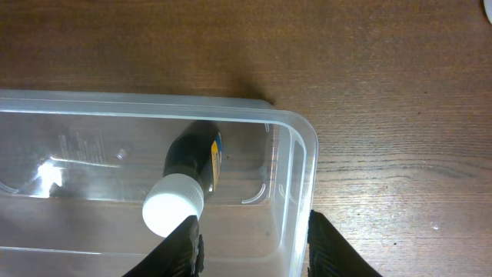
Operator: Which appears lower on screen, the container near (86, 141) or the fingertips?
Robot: The fingertips
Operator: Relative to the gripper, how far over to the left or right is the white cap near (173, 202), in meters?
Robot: 0.038 m to the left
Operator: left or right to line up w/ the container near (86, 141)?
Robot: Left
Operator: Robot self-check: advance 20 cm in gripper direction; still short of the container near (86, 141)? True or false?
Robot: False
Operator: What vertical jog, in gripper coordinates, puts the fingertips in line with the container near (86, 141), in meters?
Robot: 0.033 m down
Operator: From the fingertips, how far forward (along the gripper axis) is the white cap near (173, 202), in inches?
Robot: Approximately 1.4 in
